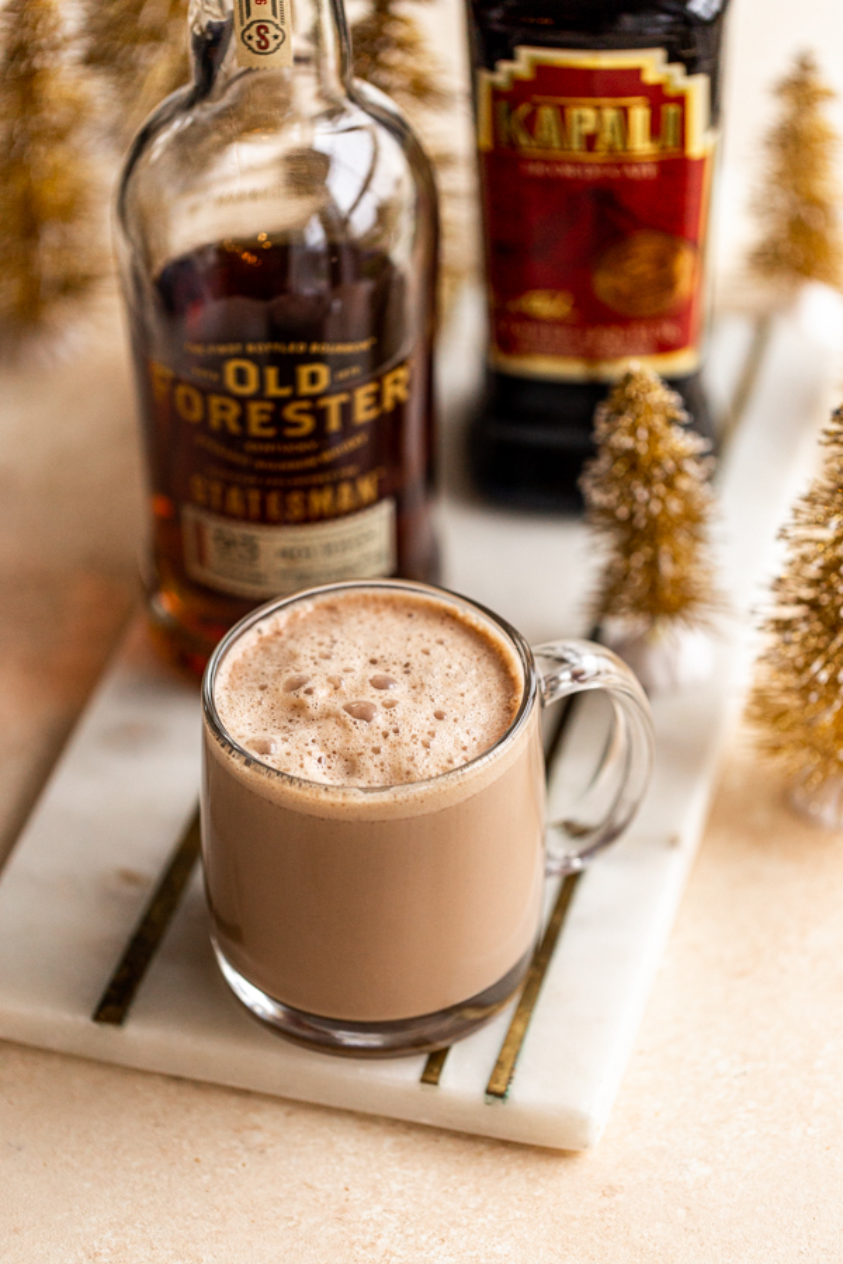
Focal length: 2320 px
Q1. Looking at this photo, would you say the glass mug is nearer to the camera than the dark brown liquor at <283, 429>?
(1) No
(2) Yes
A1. 2

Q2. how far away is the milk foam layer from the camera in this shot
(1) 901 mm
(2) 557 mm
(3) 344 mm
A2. 2

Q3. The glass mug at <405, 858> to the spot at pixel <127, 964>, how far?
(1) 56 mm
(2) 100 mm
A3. 2

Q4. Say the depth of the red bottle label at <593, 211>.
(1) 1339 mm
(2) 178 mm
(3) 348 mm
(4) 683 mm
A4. 4

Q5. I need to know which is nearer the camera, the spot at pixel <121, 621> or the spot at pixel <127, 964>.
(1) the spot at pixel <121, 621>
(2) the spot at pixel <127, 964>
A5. 2

